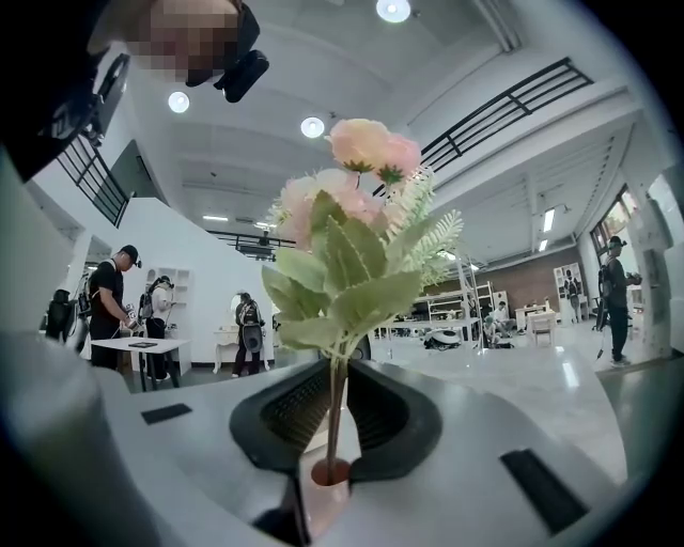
Q1. Camera-to-point at (265, 151) range? Report lengths in centimeters. Say it as you would aloud.
A1. three hundred forty-nine centimetres

Q2. The point at (288, 139) is how far from the point at (262, 200)? Report lengths in centimeters. Say it as you would aloud.
A2. two hundred twenty-one centimetres

Q3. Does the point at (288, 139) appear closer to the camera than the point at (338, 307) in this picture? (yes/no)
A3. no

Q4. At what distance from the camera does the point at (262, 200) appear? Report lengths in centimeters. Say it as you would aloud.
A4. four hundred eighty-two centimetres

